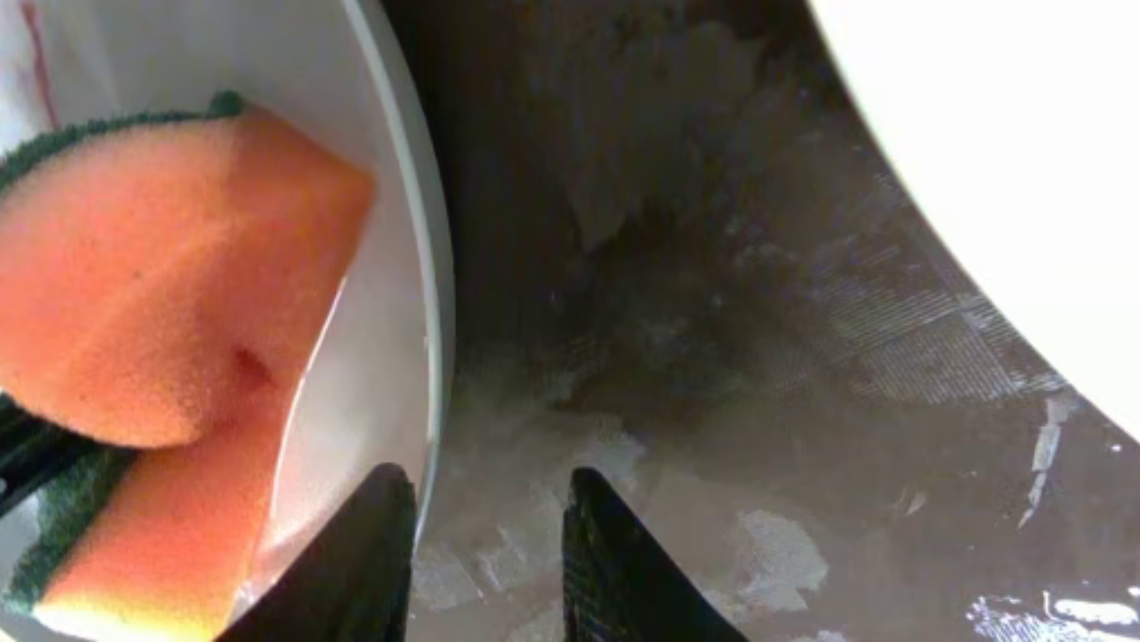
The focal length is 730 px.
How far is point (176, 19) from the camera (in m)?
0.119
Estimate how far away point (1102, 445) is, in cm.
8.4
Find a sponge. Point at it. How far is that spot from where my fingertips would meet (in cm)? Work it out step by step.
Where the fingertips would meet: pixel (480, 502), depth ~ 9.5 cm
Sponge: pixel (142, 250), depth ~ 9.7 cm
Forward = object depth - fingertip depth = 9.7 - 9.5 = 0.2 cm
Right of the fingertips ~ -4.5 cm
Down from the fingertips ~ -3.3 cm
Straight-line distance = sqrt(forward**2 + right**2 + down**2) = sqrt(0.2**2 + (-4.5)**2 + (-3.3)**2) = 5.6 cm
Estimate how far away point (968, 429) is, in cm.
9.0
